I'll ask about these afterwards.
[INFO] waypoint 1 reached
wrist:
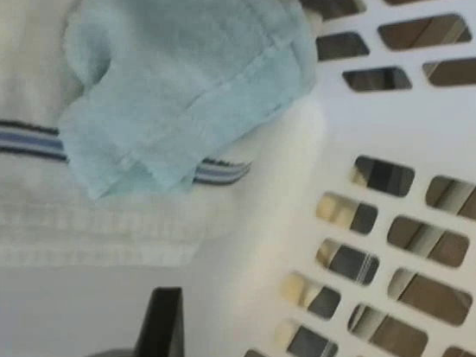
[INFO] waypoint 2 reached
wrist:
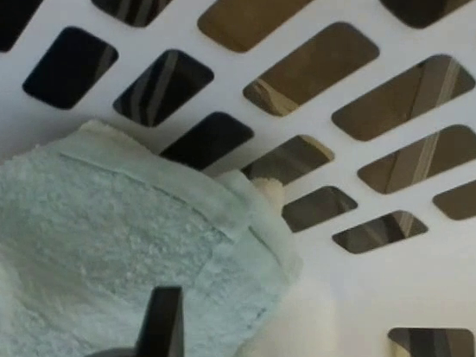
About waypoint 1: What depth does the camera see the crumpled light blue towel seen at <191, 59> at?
around 33.5 centimetres
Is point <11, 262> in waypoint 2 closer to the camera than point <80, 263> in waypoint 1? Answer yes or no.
yes
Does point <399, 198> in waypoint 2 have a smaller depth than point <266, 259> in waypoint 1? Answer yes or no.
yes
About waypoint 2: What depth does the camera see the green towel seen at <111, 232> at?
around 23.0 centimetres
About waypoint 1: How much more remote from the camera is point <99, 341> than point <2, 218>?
around 6.8 centimetres
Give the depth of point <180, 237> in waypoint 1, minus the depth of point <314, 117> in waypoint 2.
16.6 centimetres
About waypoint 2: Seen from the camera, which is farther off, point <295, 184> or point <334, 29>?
point <295, 184>
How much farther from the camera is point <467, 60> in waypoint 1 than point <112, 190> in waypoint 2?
15.1 centimetres
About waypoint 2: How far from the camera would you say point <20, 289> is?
around 21.6 centimetres
